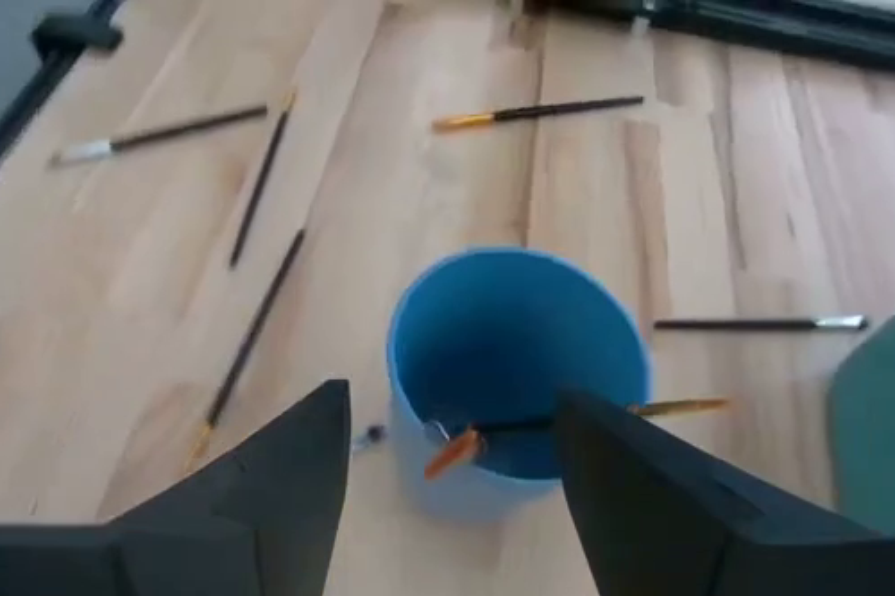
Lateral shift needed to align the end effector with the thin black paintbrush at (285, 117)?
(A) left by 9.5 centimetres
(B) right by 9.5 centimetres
A
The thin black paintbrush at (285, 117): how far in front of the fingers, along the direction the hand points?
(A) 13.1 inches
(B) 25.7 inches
A
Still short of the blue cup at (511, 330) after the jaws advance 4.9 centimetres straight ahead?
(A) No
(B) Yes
B
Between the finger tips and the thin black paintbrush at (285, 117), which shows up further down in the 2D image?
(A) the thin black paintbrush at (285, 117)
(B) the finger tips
B
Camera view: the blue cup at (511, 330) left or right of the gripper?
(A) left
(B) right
B
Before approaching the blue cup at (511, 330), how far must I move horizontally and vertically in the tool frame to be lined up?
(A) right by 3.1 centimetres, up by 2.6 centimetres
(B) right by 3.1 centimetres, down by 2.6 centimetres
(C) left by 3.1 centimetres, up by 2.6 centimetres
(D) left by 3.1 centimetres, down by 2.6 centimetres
B
